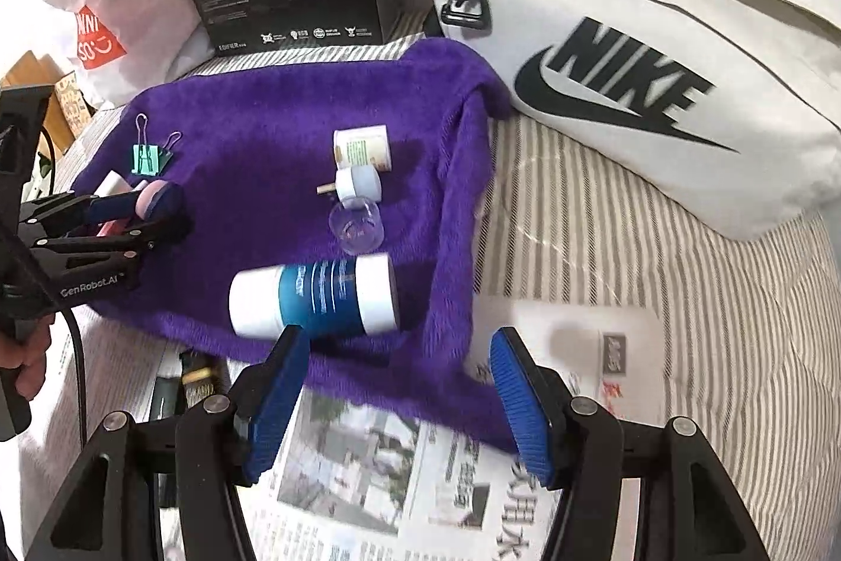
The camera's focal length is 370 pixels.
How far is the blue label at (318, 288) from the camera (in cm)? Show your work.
Actual span: about 3.2 cm
Edges: (315, 262), (324, 336)
Span in the image = sqrt((324 - 315)^2 + (336 - 262)^2) = 75 px
Distance from the camera = focal length * actual span / span in the image = 370 * 3.2 / 75 = 15.8 cm
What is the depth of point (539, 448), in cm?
6.3
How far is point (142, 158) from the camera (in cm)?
25.6
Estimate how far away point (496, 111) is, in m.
0.234
